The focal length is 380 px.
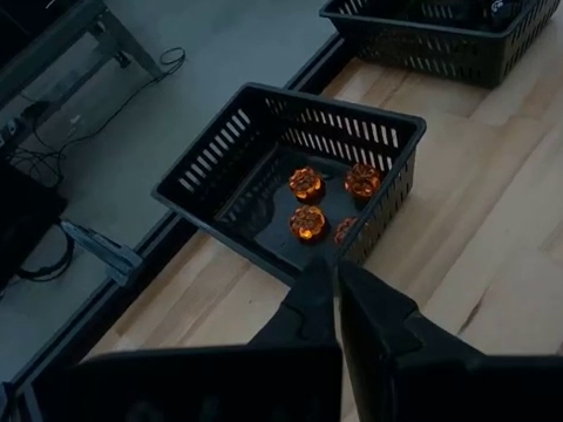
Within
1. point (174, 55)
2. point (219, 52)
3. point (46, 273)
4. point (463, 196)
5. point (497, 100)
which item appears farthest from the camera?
point (174, 55)

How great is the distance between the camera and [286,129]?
0.29 metres

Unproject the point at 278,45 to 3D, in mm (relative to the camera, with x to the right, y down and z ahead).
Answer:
(-12, -883, 2033)

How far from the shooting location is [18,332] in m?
1.69

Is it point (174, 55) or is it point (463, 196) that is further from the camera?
point (174, 55)

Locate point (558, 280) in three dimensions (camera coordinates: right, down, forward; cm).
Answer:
(13.6, 3.4, 17.2)

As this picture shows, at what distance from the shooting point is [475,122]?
24.3 cm

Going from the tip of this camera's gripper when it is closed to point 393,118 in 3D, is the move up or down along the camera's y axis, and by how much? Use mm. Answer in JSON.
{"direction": "up", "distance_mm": 71}

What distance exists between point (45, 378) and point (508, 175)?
1.095 feet

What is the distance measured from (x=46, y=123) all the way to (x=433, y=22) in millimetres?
3131

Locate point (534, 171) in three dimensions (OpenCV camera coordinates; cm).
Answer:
(14.7, -2.3, 20.7)

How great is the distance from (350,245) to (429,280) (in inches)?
2.26

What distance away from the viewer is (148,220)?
67.00 inches

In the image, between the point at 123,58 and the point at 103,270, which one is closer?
the point at 103,270

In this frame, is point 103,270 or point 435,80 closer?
point 435,80

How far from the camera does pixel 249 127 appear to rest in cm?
29.9

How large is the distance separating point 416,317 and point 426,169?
0.627 feet

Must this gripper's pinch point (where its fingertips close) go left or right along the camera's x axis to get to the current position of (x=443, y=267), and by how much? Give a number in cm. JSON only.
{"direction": "right", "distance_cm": 7.0}

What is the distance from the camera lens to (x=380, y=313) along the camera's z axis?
2.86 inches

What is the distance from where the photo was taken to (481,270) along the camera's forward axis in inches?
7.57

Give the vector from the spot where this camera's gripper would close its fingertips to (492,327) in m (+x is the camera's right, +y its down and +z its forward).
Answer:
(0.083, 0.037, 0.068)

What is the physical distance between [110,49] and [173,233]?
2.67m

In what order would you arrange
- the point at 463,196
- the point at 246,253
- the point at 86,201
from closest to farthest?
the point at 246,253 < the point at 463,196 < the point at 86,201

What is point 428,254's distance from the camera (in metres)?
0.21

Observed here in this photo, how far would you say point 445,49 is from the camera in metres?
0.24

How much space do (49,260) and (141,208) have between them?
1.711ft

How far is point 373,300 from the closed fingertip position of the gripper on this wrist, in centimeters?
3.0
